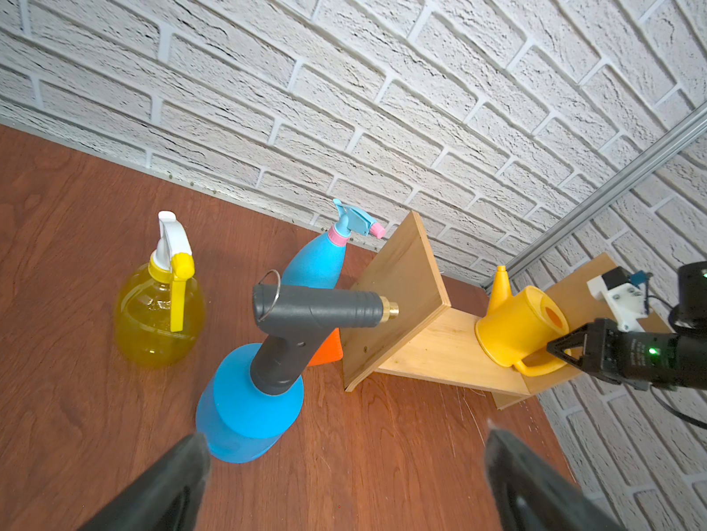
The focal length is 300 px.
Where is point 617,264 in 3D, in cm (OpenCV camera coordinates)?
(58.7, -0.2, 67.0)

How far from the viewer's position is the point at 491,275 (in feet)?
2.916

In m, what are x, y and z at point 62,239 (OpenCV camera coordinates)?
(-0.370, -0.031, 0.374)

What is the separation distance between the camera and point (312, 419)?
398 millimetres

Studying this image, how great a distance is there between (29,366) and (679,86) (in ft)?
3.411

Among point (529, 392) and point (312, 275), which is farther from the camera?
point (529, 392)

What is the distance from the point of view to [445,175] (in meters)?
0.632

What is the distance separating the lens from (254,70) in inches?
17.91

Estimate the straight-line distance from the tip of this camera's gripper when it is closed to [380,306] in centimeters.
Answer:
13.2

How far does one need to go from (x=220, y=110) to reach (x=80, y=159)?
221 millimetres

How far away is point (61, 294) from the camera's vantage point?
1.108ft

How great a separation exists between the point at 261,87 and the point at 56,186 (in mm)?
318

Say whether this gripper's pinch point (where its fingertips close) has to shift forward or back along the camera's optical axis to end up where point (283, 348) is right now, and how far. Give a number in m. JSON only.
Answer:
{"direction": "forward", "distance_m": 0.121}

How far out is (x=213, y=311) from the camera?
16.39 inches

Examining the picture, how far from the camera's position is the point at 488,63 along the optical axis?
49.3 cm

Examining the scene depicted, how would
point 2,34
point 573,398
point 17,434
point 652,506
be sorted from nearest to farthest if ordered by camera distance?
point 17,434 → point 2,34 → point 652,506 → point 573,398

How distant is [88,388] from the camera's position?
30.0 cm

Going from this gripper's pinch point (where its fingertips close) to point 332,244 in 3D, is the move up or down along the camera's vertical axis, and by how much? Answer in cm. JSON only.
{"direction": "up", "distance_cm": 8.1}

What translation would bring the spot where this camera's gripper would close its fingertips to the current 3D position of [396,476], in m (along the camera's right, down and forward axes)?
(0.061, 0.223, 0.316)

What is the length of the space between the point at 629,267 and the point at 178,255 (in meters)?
0.842

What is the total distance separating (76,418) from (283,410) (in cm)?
20.4

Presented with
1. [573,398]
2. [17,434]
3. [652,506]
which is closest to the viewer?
[17,434]

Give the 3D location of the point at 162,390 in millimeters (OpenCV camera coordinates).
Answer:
(-217, 132, 331)

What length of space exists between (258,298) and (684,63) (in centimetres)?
80.3

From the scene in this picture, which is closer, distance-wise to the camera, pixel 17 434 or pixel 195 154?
pixel 17 434

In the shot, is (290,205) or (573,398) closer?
(290,205)

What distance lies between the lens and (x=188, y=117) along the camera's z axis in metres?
0.486
